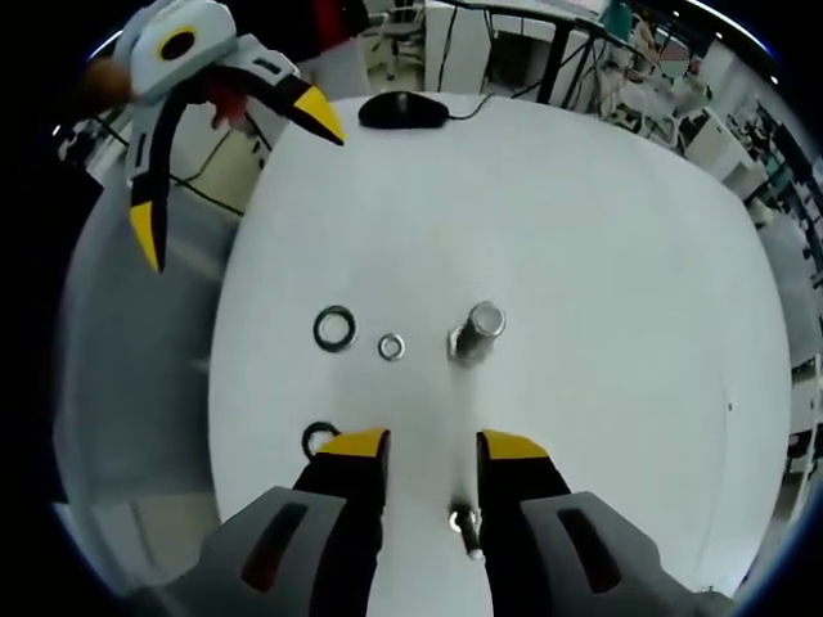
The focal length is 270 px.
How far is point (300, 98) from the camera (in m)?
0.121
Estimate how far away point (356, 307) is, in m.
0.202
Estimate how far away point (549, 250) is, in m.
0.217
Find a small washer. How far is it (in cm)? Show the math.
Pixel: (329, 346)
Opposite edges: (318, 345), (350, 313)
Size in pixels = √((350 − 318)² + (345 − 313)²) = 45 px
True size ≈ 3.4 cm
Distance from the camera = focal length × true size ÷ size in pixels = 270 × 3.4 ÷ 45 = 20.4 cm
